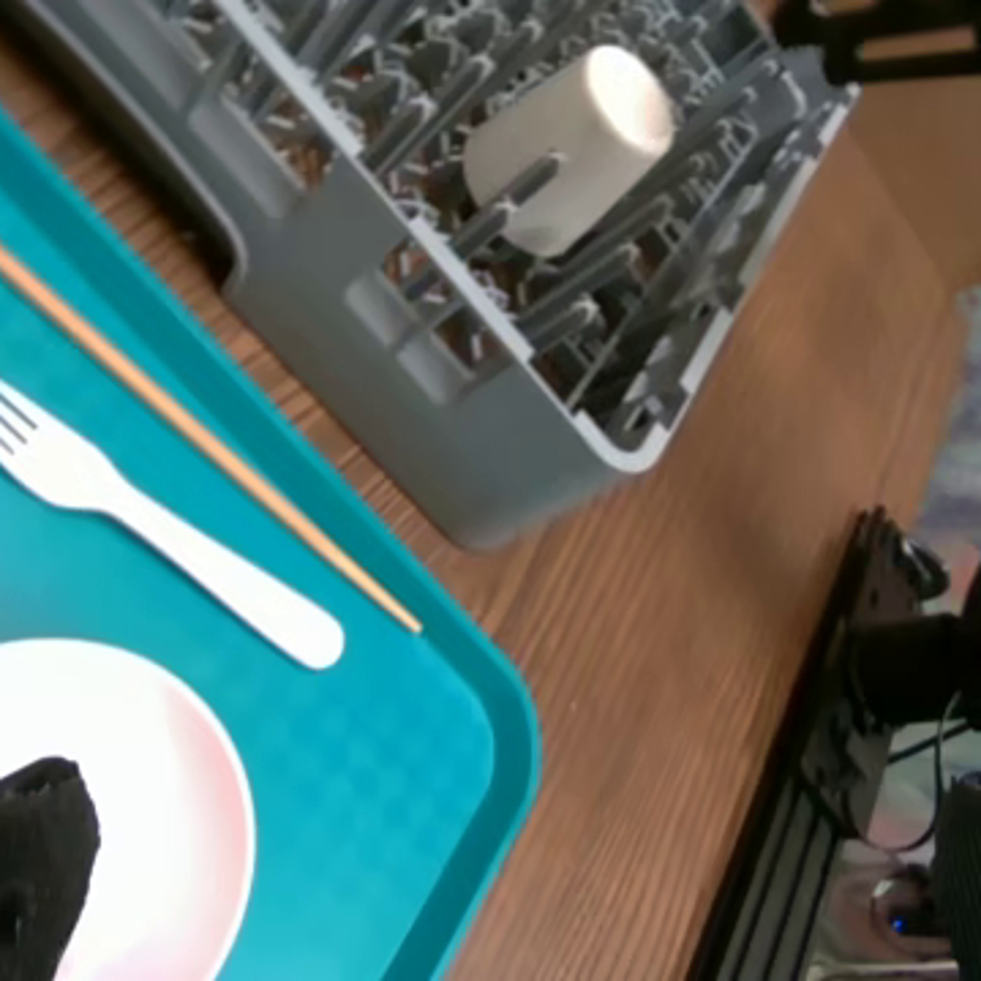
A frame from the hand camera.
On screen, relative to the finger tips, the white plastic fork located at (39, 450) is higher.
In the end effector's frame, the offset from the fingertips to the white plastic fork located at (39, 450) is 164mm left, 48mm down and 207mm forward.
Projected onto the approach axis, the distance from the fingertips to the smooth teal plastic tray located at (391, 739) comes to 212mm.
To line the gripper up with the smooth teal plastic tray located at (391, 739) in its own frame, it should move 52mm left and 179mm down.
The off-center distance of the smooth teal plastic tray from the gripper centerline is 52mm left.
